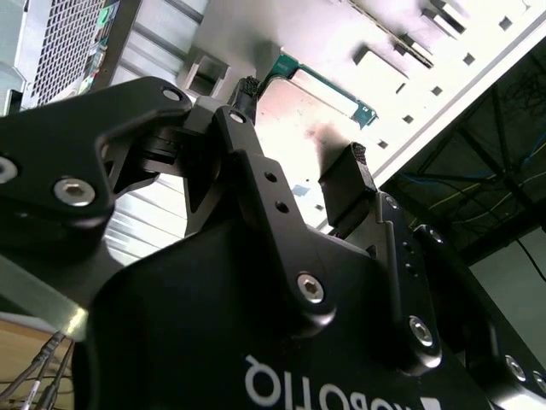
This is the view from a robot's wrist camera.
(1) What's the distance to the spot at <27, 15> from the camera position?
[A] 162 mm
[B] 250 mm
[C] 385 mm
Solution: [A]
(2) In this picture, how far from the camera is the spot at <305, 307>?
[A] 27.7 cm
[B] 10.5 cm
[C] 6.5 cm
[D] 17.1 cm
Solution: [C]
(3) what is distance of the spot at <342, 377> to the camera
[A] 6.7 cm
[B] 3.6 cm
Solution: [A]
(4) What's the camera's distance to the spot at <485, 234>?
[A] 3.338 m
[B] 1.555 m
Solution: [B]
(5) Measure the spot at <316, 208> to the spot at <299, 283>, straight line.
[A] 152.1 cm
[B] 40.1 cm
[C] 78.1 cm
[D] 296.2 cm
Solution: [B]
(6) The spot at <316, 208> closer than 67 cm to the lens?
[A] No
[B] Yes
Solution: [B]
